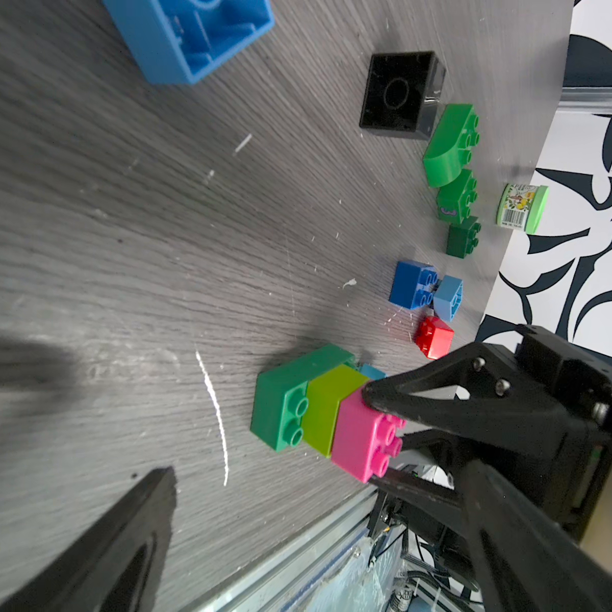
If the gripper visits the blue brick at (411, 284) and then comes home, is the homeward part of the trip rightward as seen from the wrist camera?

no

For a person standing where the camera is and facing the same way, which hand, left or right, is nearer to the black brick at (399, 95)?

right

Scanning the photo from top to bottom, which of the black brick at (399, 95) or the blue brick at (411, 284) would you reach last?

the blue brick

